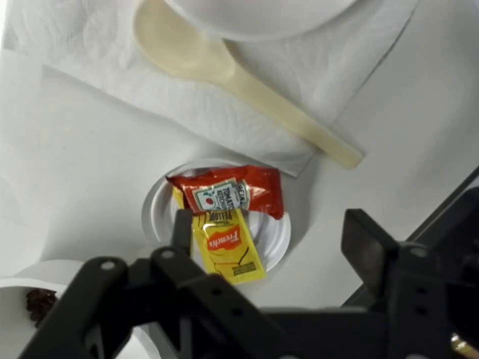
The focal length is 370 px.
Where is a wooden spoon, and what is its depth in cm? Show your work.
Position in the image: (275, 104)
Endpoints: (134, 16), (357, 163)
Size in the image = √((357 - 134)² + (163 - 16)²) = 267 px
True size ≈ 14.5 cm
Distance = focal length × true size / size in the image = 370 × 14.5 / 267 = 20.1 cm
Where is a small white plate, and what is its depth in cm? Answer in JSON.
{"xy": [277, 249], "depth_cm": 24.6}
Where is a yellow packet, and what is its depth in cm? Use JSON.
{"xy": [225, 245], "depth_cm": 23.2}
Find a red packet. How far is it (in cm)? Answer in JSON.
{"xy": [263, 187], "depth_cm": 20.8}
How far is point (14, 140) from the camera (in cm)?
23.4
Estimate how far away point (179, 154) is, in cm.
22.5
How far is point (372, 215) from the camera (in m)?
0.228
